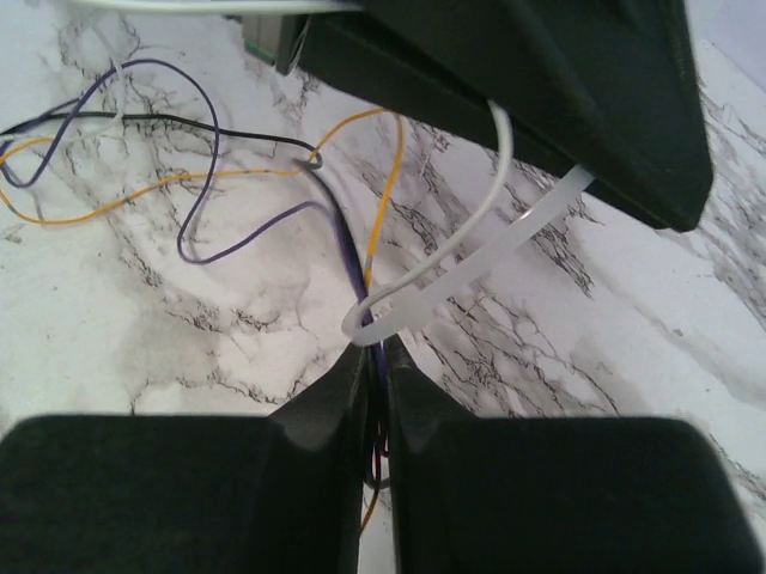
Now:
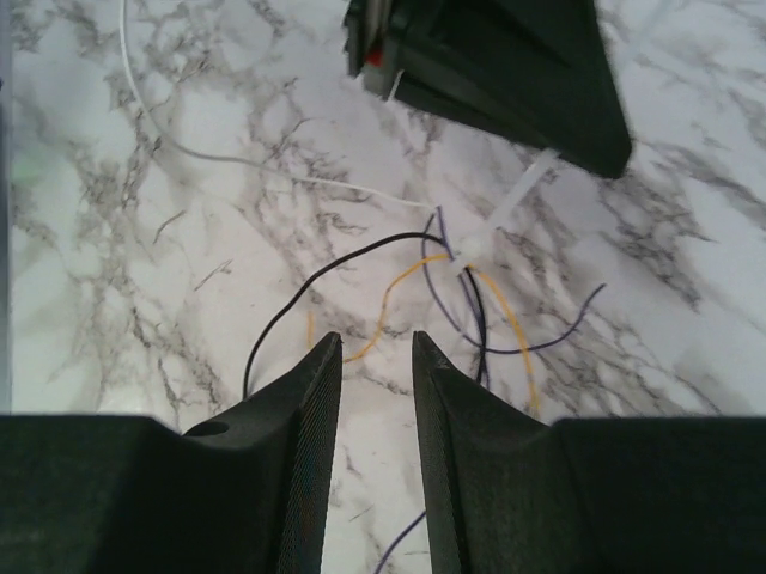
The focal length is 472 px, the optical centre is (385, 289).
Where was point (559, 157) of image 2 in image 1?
moved
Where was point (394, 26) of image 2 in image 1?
moved
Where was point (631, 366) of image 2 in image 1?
[529, 357]
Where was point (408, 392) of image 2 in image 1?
[277, 400]
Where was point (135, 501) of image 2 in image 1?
on the gripper
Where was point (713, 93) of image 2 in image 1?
hidden
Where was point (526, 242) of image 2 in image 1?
[416, 215]
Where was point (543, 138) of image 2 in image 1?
moved
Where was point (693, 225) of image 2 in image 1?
[582, 206]
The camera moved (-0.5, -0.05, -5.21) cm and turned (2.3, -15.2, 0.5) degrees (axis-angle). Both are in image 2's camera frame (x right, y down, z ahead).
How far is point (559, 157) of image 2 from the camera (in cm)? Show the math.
Match in image 1: it moved, so can't triangulate
Depth ≈ 15.5 cm
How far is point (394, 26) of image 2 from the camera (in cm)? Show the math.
Match in image 1: it moved, so can't triangulate
Depth ≈ 12.5 cm
